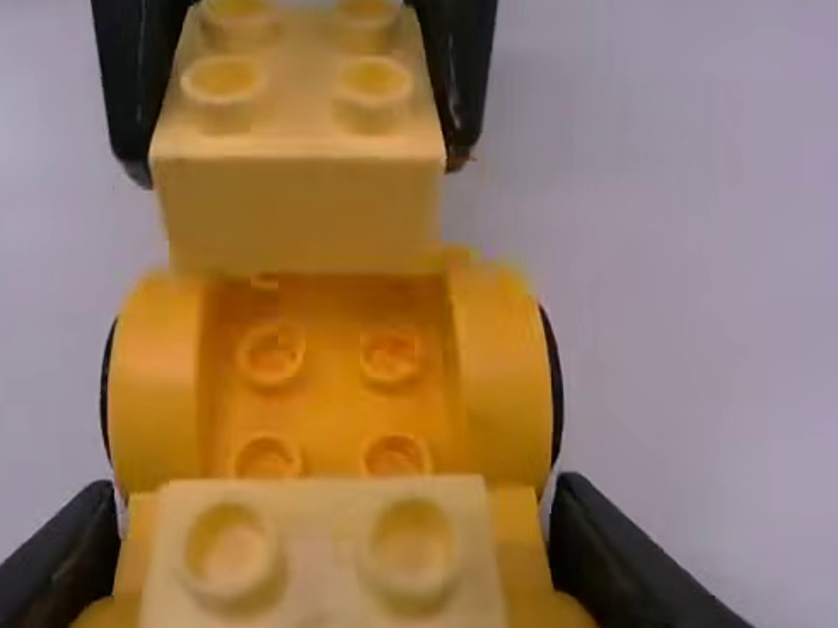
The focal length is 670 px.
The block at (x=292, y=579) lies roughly 3.7 centimetres from the fingertips.
